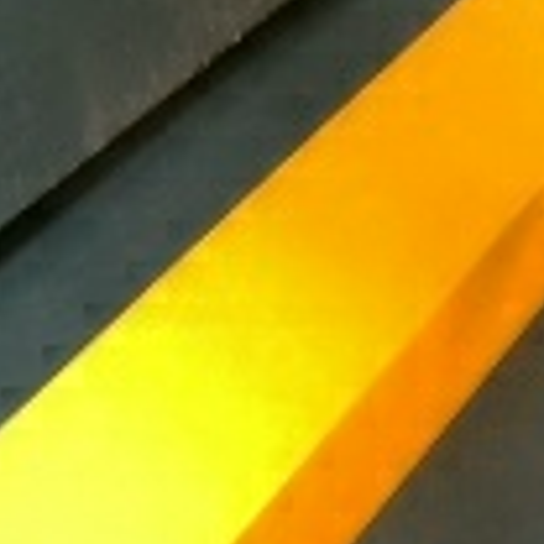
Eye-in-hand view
Order the point at x=468, y=217 and the point at x=149, y=211 by distance to the camera: which is closest? Answer: The point at x=468, y=217
What is the depth value of the point at x=196, y=342? No need to be exact. Answer: 136 mm
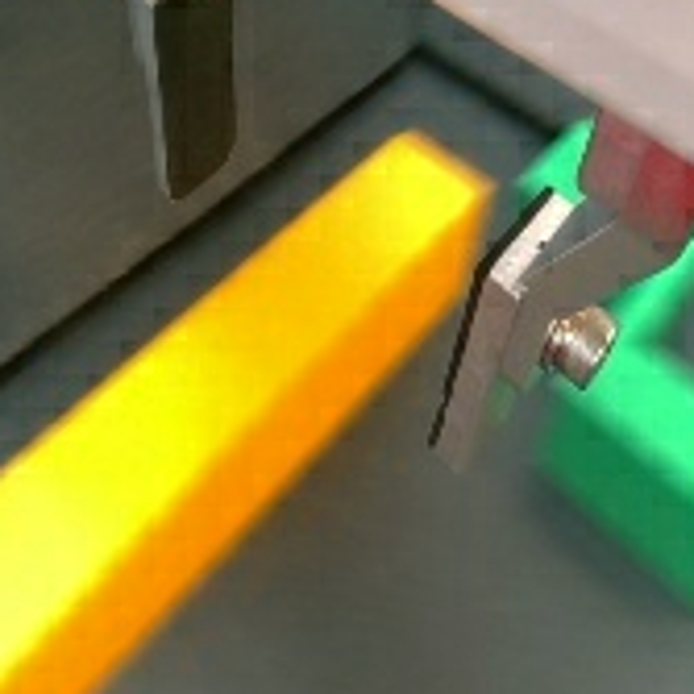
Order the point at x=209, y=417 and the point at x=425, y=459 by distance to the camera: which is closest? Answer: The point at x=209, y=417
What is the depth value of the point at x=147, y=342? No need to be exact. Answer: 236 mm
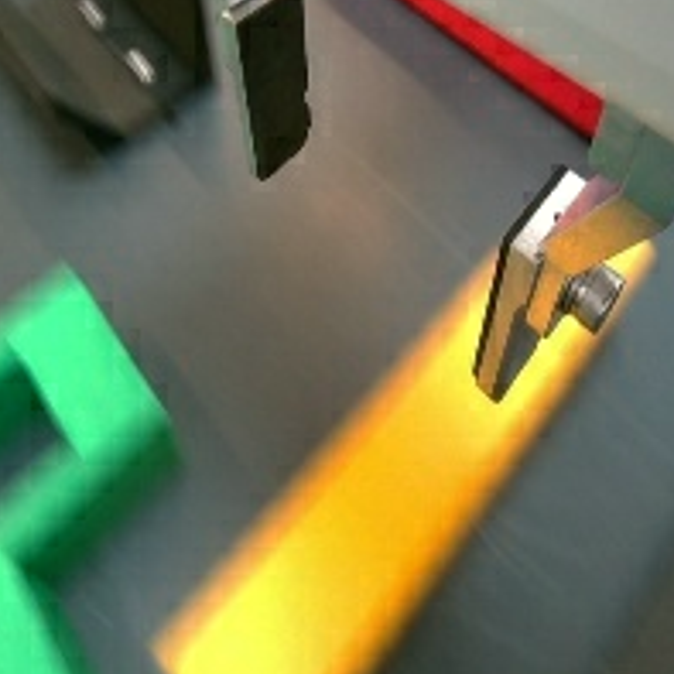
Order the point at x=590, y=460 and the point at x=662, y=248 by distance to the camera: which is closest? Answer: The point at x=590, y=460
What is the depth value of the point at x=333, y=429? No need to be exact. Answer: 211 mm
